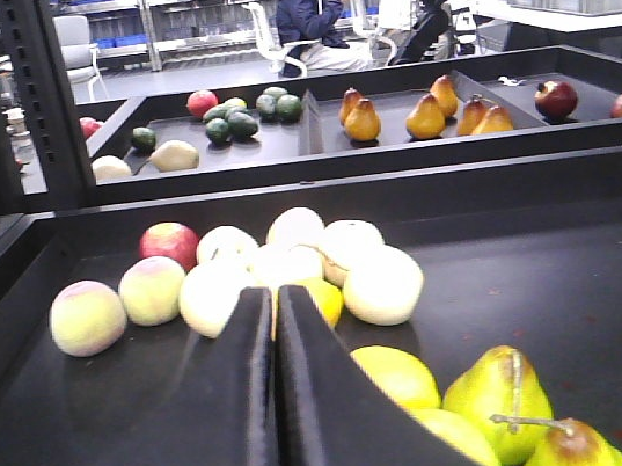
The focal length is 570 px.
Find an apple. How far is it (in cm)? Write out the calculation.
Position in the image: (556, 99)
Opposite edges: (540, 84), (569, 113)
Size in pixels = sqrt((569 - 540)**2 + (113 - 84)**2) = 41 px
Actual size ~ 8.1 cm
Distance from the camera = focal length * actual size / size in pixels = 570 * 8.1 / 41 = 112.6 cm
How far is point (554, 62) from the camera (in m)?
1.551
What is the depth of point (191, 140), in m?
1.360
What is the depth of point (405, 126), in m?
1.263
